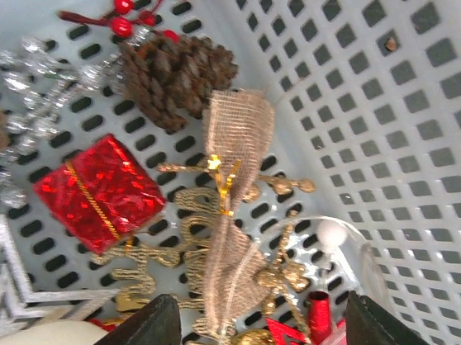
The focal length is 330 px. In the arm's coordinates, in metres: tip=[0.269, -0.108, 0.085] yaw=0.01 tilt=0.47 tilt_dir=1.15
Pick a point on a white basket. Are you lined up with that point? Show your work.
White basket: pixel (427, 124)
Spot straight below the gripper: (240, 268)
Gap right in the image ≈ 0.055 m
Gap up in the image ≈ 0.057 m
Image right, in the arm's axes = (cos(yaw), sin(yaw)) = (cos(0.01), sin(0.01)) = (1.000, 0.010)
Image up, in the arm's axes = (-sin(yaw), cos(yaw)) = (-0.010, 1.000)
Move = gap right × image right + gap up × image up = 0.055 × (1.000, 0.010) + 0.057 × (-0.010, 1.000) = (0.054, 0.058) m
New position = tip + move = (0.269, -0.108) + (0.054, 0.058) = (0.323, -0.050) m
Distance to move = √(0.054² + 0.058²) = 0.079 m
Lined up (within 0.02 m)? 0.079 ≥ 0.02, so no
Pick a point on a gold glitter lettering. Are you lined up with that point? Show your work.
Gold glitter lettering: pixel (154, 256)
Spot straight below the gripper: (240, 268)
Gap right in the image ≈ -0.040 m
Gap up in the image ≈ 0.005 m
Image right, in the arm's axes = (cos(yaw), sin(yaw)) = (cos(0.01), sin(0.01)) = (1.000, 0.010)
Image up, in the arm's axes = (-sin(yaw), cos(yaw)) = (-0.010, 1.000)
Move = gap right × image right + gap up × image up = -0.040 × (1.000, 0.010) + 0.005 × (-0.010, 1.000) = (-0.040, 0.005) m
New position = tip + move = (0.269, -0.108) + (-0.040, 0.005) = (0.229, -0.103) m
Distance to move = √((-0.040)² + 0.005²) = 0.040 m
Lined up (within 0.02 m)? 0.040 ≥ 0.02, so no
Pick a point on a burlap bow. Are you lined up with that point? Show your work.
Burlap bow: pixel (234, 166)
Spot straight below the gripper: (240, 268)
Gap right in the image ≈ -0.004 m
Gap up in the image ≈ 0.047 m
Image right, in the arm's axes = (cos(yaw), sin(yaw)) = (cos(0.01), sin(0.01)) = (1.000, 0.010)
Image up, in the arm's axes = (-sin(yaw), cos(yaw)) = (-0.010, 1.000)
Move = gap right × image right + gap up × image up = -0.004 × (1.000, 0.010) + 0.047 × (-0.010, 1.000) = (-0.004, 0.047) m
New position = tip + move = (0.269, -0.108) + (-0.004, 0.047) = (0.265, -0.061) m
Distance to move = √((-0.004)² + 0.047²) = 0.047 m
Lined up (within 0.02 m)? 0.047 ≥ 0.02, so no
